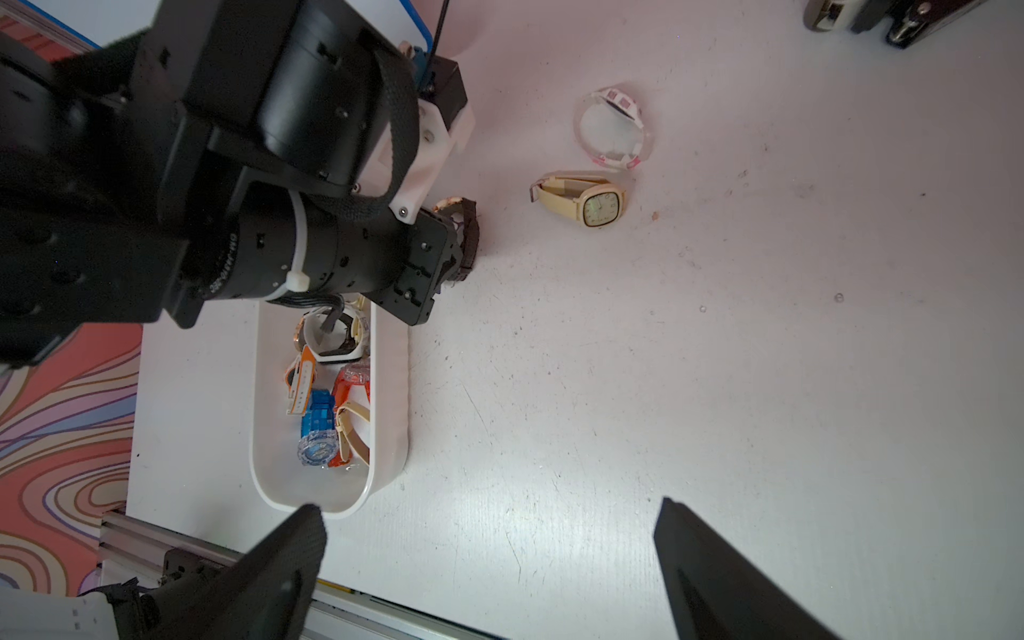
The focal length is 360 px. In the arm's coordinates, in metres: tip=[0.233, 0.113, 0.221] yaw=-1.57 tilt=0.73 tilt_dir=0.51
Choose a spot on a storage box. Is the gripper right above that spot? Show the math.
Storage box: pixel (390, 398)
Going straight down, the gripper lands at: (605, 428)
Offset right in the image ≈ -0.191 m
Offset up in the image ≈ 0.019 m
Image right, in the arm's axes = (cos(yaw), sin(yaw)) = (cos(-1.57), sin(-1.57)) = (0.001, -1.000)
Image up, in the arm's axes = (-sin(yaw), cos(yaw)) = (1.000, 0.001)
Move = offset right × image right + offset up × image up = -0.191 × (0.001, -1.000) + 0.019 × (1.000, 0.001) = (0.019, 0.191) m
New position = tip + move = (0.233, 0.113) + (0.019, 0.191) = (0.252, 0.304) m
Length of the move = √(0.019² + 0.191²) = 0.192 m
Lined up (within 0.02 m)? 0.192 ≥ 0.02, so no
